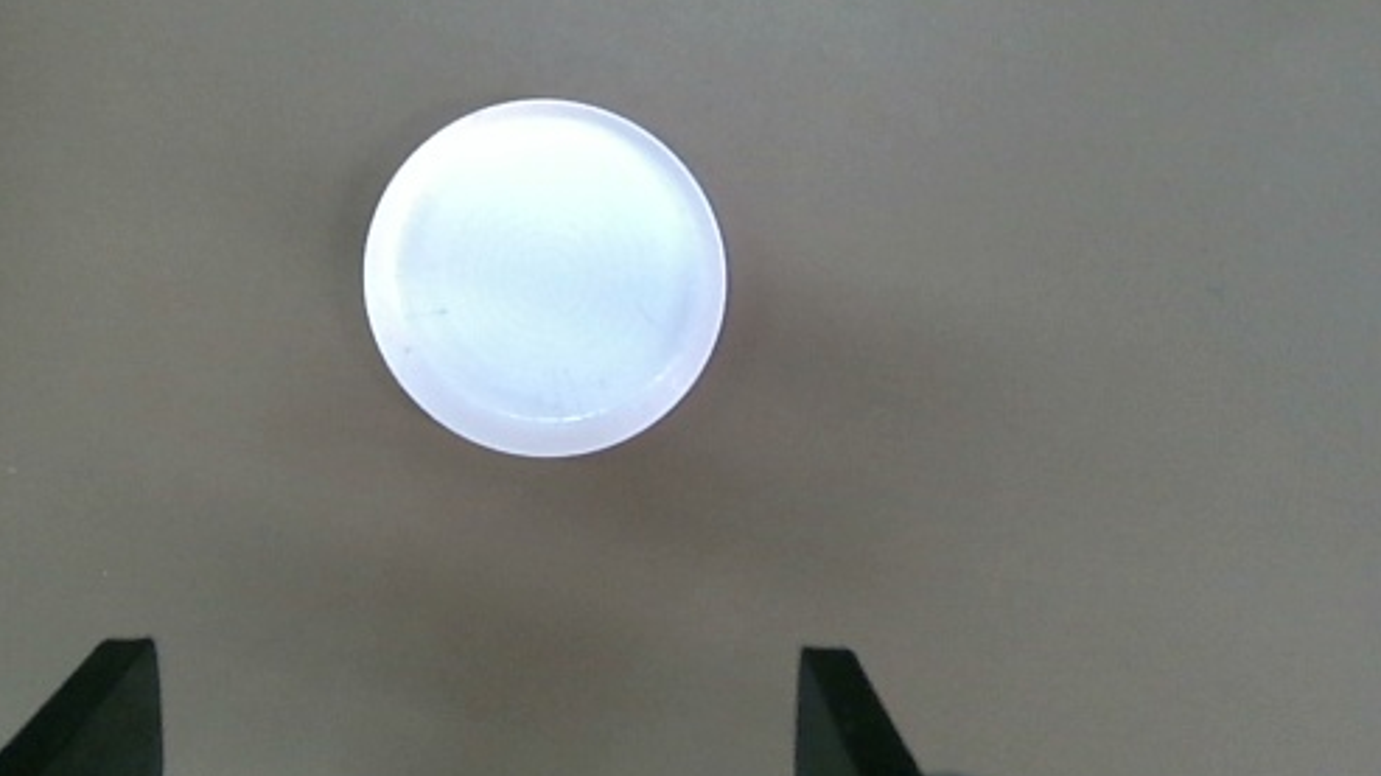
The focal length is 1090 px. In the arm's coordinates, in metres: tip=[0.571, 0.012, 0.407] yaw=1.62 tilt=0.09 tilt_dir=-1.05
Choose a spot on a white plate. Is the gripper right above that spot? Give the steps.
White plate: at (544, 275)
Spot straight below the gripper: (595, 273)
Error right in the image ≈ -0.026 m
Error up in the image ≈ -0.001 m
Image right, in the arm's axes = (cos(yaw), sin(yaw)) = (cos(1.62), sin(1.62)) = (-0.049, 0.999)
Image up, in the arm's axes = (-sin(yaw), cos(yaw)) = (-0.999, -0.049)
Move = error right × image right + error up × image up = -0.026 × (-0.049, 0.999) + (-0.001) × (-0.999, -0.049) = (0.002, -0.026) m
New position = tip + move = (0.571, 0.012) + (0.002, -0.026) = (0.573, -0.014) m
Length of the move = √(0.002² + (-0.026)²) = 0.026 m
Lined up (within 0.02 m)? 0.026 ≥ 0.02, so no
